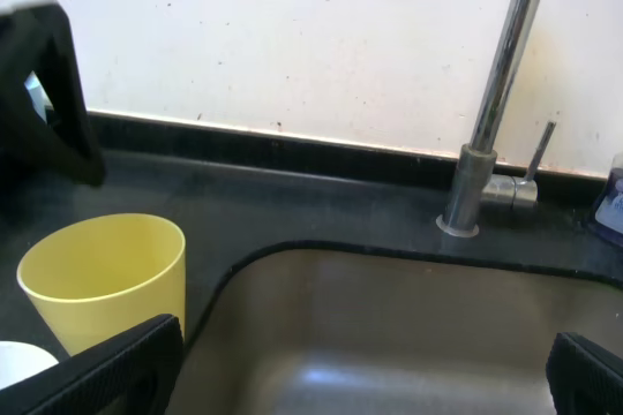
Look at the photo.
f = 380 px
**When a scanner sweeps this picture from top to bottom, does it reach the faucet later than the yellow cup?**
no

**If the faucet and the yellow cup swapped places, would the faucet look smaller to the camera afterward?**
no

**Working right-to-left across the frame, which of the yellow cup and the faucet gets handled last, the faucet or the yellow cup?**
the yellow cup

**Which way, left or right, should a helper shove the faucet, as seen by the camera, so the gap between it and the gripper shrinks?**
left

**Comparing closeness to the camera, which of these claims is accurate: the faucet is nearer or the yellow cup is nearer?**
the yellow cup is nearer

